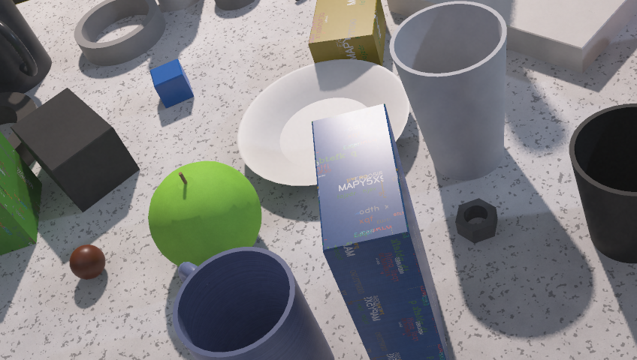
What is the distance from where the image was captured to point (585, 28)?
1.965 feet

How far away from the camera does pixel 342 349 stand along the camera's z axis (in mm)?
496

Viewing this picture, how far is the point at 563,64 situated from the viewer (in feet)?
2.006

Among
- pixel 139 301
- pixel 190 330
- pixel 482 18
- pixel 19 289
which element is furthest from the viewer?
pixel 19 289

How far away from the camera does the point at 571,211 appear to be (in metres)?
0.521

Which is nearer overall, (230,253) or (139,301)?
(230,253)

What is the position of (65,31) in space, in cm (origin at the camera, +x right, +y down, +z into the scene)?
(-28.5, -16.7, 85.9)

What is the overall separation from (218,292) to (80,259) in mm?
162

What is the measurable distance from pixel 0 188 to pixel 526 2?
1.497ft

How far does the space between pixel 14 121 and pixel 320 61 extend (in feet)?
1.059

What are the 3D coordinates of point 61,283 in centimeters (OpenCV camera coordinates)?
(-20.3, 8.2, 60.2)

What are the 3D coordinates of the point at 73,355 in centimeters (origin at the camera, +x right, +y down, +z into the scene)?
(-17.7, 12.7, 55.2)

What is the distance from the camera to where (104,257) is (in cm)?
59.0

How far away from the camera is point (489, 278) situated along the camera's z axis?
0.503m

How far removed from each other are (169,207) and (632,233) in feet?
0.975

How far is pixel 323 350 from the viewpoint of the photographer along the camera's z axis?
1.519 feet

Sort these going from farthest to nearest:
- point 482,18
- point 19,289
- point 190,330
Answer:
point 19,289 > point 482,18 > point 190,330

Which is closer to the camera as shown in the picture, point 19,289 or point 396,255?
point 396,255

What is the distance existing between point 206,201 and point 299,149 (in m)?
0.129

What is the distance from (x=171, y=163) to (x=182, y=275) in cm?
20.5

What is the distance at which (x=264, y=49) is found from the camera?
738 millimetres

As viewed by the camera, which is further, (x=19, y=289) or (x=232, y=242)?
(x=19, y=289)

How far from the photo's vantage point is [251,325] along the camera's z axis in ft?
1.651
